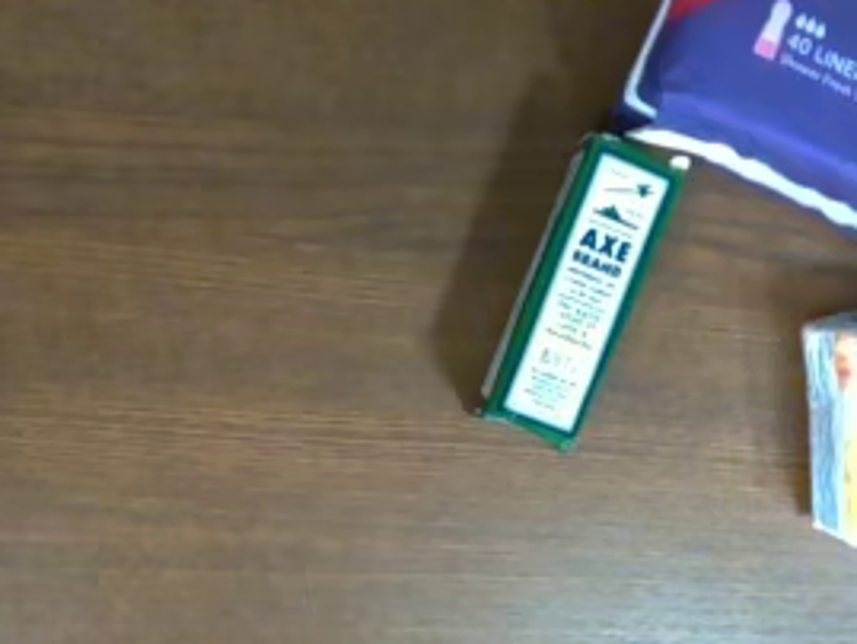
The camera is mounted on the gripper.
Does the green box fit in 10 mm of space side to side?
nope
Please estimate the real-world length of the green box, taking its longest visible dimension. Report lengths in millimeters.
92
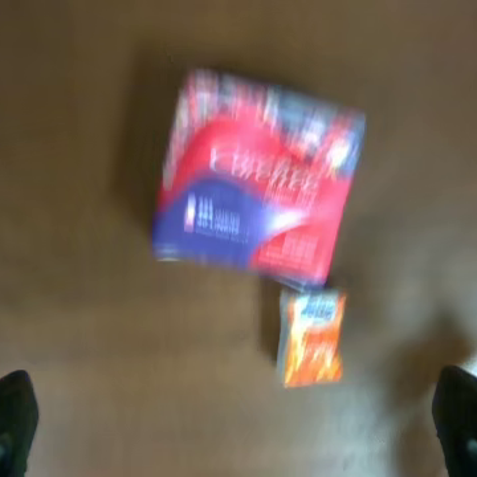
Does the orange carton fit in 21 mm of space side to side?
nope
